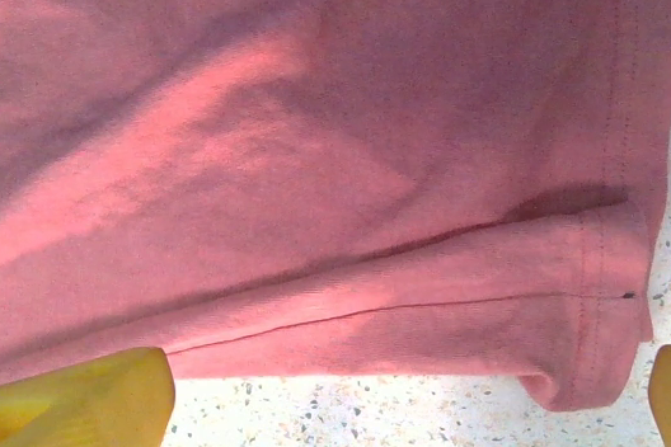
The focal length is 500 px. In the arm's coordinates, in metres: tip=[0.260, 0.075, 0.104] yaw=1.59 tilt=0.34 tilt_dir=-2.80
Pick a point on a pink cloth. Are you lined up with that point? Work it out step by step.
Pink cloth: pixel (328, 125)
Going straight down, the gripper lands at: (436, 247)
Offset right in the image ≈ -0.039 m
Offset up in the image ≈ 0.045 m
Image right, in the arm's axes = (cos(yaw), sin(yaw)) = (cos(1.59), sin(1.59)) = (-0.019, 1.000)
Image up, in the arm's axes = (-sin(yaw), cos(yaw)) = (-1.000, -0.019)
Move = offset right × image right + offset up × image up = -0.039 × (-0.019, 1.000) + 0.045 × (-1.000, -0.019) = (-0.044, -0.040) m
New position = tip + move = (0.260, 0.075) + (-0.044, -0.040) = (0.216, 0.035) m
Length of the move = √((-0.044)² + (-0.040)²) = 0.059 m
Lined up (within 0.02 m)? 0.059 ≥ 0.02, so no
